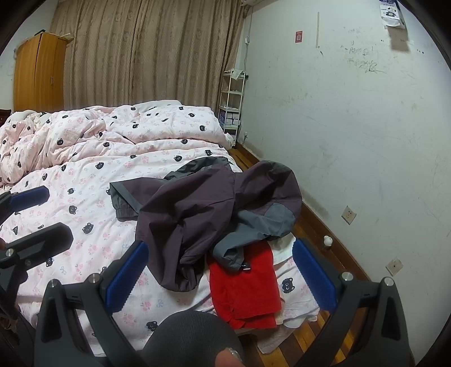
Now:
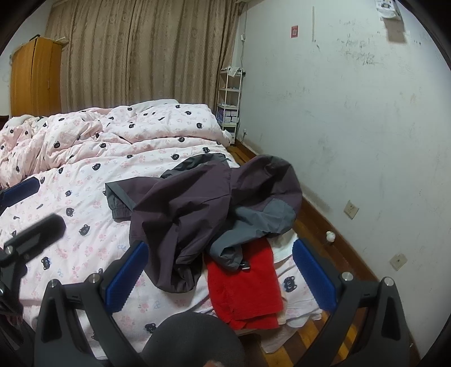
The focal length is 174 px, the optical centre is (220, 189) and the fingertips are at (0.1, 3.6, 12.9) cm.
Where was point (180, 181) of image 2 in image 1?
[186, 184]
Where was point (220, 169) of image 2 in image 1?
[224, 173]
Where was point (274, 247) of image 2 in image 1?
[274, 249]
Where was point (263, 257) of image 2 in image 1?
[263, 258]
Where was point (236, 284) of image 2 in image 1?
[237, 285]
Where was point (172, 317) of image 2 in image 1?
[173, 316]
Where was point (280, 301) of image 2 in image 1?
[278, 302]
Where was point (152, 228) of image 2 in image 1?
[158, 229]
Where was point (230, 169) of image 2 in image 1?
[234, 174]
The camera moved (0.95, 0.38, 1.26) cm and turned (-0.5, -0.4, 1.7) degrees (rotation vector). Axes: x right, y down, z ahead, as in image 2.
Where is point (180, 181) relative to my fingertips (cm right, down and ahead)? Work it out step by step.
Same point in image 1: (186, 184)
Lens distortion: small
Corrected for the turn = (186, 184) rotated by (0.5, 0.4, -1.7) degrees = (187, 183)
Shift in x = 187 − 180 = 7 px, too small to triangulate
Estimated depth ≈ 28.7 cm
Right of the camera = (x − centre x) × depth / focal length = (180 − 220) × 28.7 / 174 = -6.6 cm
Down from the camera = (y − centre y) × depth / focal length = (181 − 189) × 28.7 / 174 = -1.3 cm
From the fingertips = (right, down, depth) − fingertips = (-6.6, -1.3, 28.7) − (0.1, 3.6, 12.9) = (-6.7, -4.9, 15.8) cm
Is that point where the fingertips would close? no
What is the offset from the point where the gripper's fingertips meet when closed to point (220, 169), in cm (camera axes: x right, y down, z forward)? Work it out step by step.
Same point in image 1: (224, 173)
Lens distortion: small
Corrected for the turn = (224, 173) rotated by (0.5, 0.4, -1.7) degrees = (225, 171)
Shift in x = 225 − 220 = 5 px, too small to triangulate
Estimated depth ≈ 30.3 cm
Right of the camera = (x − centre x) × depth / focal length = (220 − 220) × 30.3 / 174 = 0.0 cm
Down from the camera = (y − centre y) × depth / focal length = (169 − 189) × 30.3 / 174 = -3.5 cm
From the fingertips = (right, down, depth) − fingertips = (0.0, -3.5, 30.3) − (0.1, 3.6, 12.9) = (-0.1, -7.1, 17.4) cm
Is that point where the fingertips would close? no
